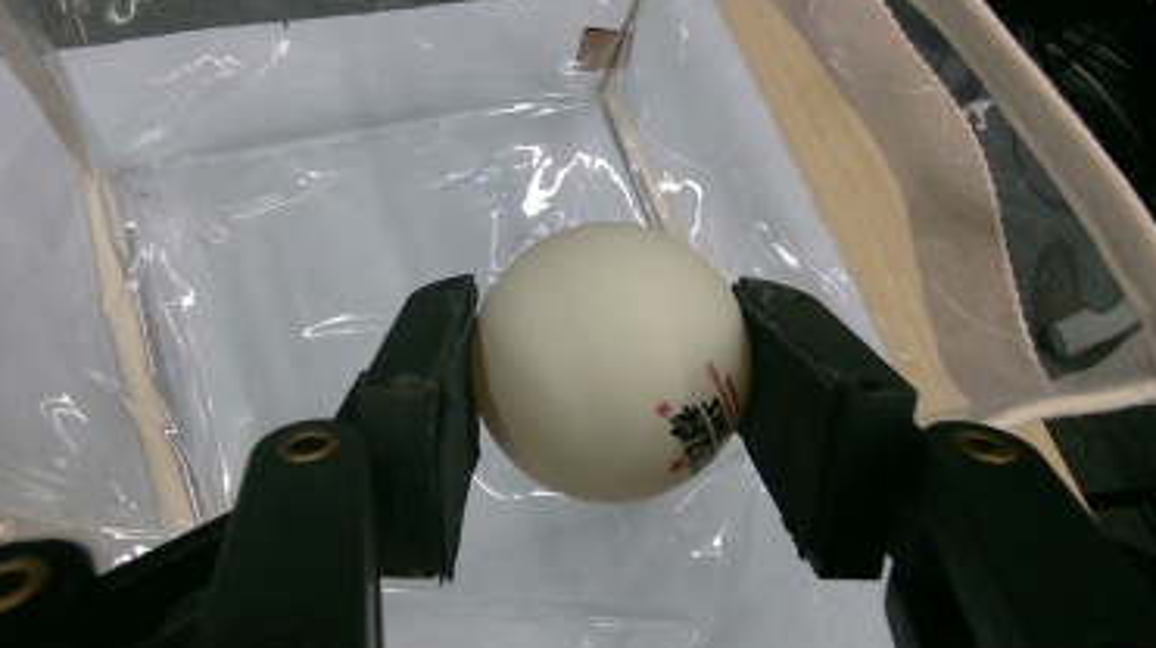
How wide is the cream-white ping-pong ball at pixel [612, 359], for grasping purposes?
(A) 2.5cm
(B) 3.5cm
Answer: (B) 3.5cm
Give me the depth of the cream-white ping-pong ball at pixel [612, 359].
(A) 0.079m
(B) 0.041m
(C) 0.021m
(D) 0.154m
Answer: (A) 0.079m
